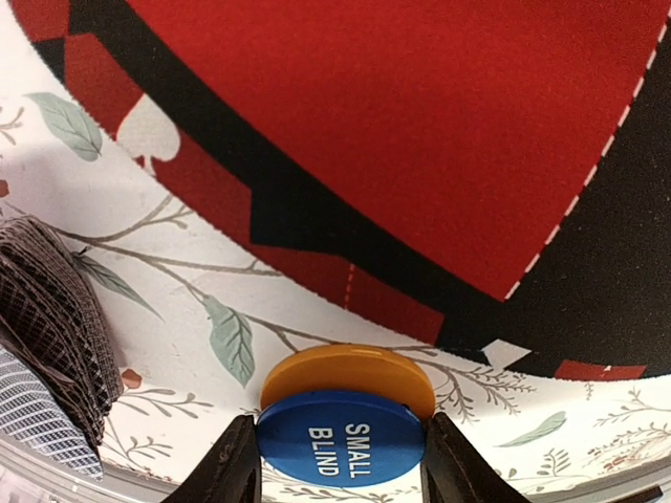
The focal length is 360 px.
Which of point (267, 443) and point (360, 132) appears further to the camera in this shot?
point (267, 443)

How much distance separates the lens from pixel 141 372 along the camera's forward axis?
3.71 inches

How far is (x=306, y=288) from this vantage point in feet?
0.24

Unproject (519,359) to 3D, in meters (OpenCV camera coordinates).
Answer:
(0.049, 0.029, 0.083)

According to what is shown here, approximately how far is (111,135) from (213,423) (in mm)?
92

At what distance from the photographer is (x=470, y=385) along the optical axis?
91 millimetres

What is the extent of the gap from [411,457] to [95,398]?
3.50 inches

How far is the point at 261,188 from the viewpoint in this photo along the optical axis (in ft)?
0.21

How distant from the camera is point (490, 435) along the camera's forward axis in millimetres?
104

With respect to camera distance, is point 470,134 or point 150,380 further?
point 150,380

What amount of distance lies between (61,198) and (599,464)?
241mm

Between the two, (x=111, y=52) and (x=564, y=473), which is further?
(x=564, y=473)

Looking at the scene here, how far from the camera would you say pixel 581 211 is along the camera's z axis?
0.210 ft

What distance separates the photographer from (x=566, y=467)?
4.79 inches

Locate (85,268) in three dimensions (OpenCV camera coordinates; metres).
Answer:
(-0.065, 0.005, 0.077)

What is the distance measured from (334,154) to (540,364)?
0.08 metres

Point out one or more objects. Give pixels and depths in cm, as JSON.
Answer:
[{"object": "felt mat", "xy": [419, 136], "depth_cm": 6.0}, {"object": "orange disc", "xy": [346, 367], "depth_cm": 8.2}, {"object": "blue SMALL BLIND button", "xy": [341, 435], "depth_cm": 8.3}]

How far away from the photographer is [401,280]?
0.07 metres
